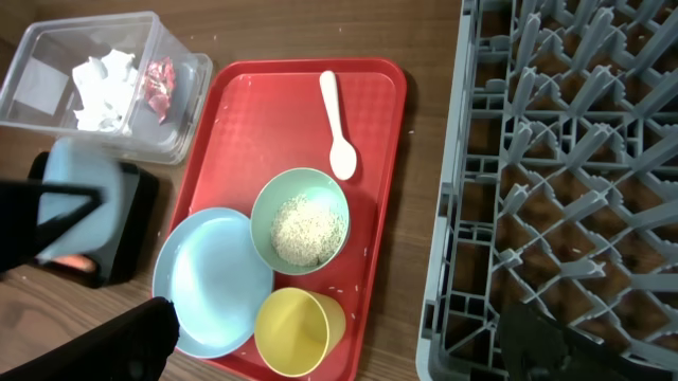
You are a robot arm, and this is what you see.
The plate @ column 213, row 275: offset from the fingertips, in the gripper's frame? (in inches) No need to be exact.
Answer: Move the gripper 6 in left, 9 in down and 11 in forward.
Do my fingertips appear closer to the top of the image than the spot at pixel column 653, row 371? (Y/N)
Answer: Y.
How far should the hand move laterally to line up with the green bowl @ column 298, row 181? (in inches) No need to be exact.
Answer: 2 in left, more or less.
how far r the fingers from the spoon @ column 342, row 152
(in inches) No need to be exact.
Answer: The spoon @ column 342, row 152 is 13 in away.
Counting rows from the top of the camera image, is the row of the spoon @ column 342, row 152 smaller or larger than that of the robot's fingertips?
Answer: The row number is smaller for the spoon @ column 342, row 152.
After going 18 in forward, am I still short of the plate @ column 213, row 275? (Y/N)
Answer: N
